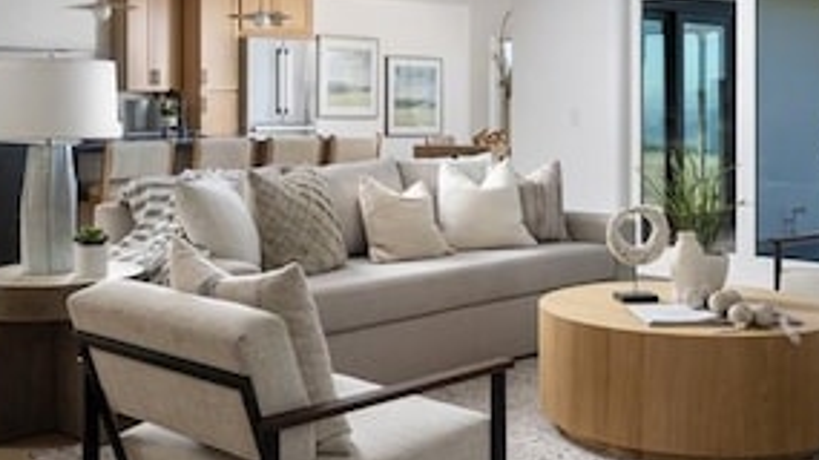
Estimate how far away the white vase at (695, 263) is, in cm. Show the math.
Endpoints: (689, 231), (689, 303)
Physical size ≈ 26.5 cm
Apparent size = 303 - 231 = 72 px
Focal length ≈ 1140 px
Depth = focal length * physical size / apparent size = 1140 * 26.5 / 72 = 419.6 cm
